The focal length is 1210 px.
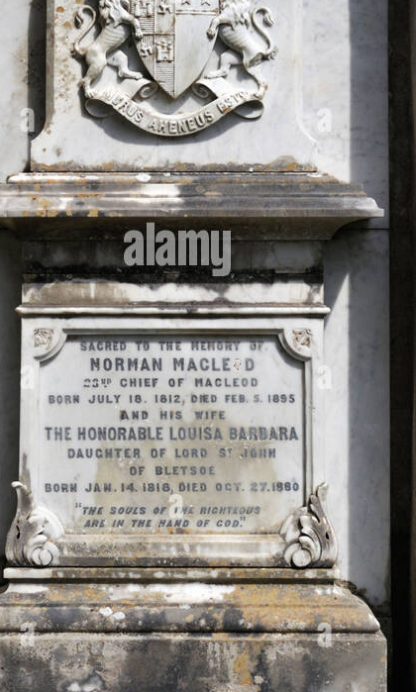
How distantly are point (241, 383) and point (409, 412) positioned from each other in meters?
0.63

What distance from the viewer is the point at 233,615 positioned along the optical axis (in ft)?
13.1

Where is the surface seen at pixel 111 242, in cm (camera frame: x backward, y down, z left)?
(-411, -36, 33)

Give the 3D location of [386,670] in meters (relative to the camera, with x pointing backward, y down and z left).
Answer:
(-4.04, 1.07, -0.59)

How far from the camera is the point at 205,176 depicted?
13.4ft

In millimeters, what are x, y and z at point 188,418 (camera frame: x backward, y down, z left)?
(-4115, 244, 66)

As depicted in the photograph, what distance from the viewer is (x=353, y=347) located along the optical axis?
4260mm

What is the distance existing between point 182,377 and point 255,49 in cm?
116

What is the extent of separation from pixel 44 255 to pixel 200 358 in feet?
2.10

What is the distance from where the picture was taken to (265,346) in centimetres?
413

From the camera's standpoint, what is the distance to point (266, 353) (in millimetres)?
4132

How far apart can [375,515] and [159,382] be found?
2.92ft

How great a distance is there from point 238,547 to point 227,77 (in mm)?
1605

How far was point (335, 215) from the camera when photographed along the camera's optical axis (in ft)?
13.0

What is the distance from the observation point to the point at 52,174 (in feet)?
13.4

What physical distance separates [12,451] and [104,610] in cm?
65

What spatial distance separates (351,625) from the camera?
3978 millimetres

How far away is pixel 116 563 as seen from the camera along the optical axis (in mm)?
4066
